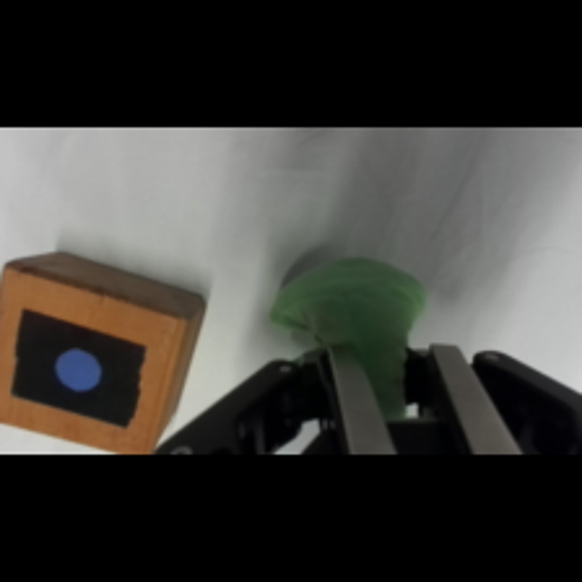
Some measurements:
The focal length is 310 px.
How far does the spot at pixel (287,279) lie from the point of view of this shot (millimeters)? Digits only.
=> 181
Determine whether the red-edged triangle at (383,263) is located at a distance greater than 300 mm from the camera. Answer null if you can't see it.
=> null
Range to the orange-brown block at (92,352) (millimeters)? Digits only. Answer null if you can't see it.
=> 152
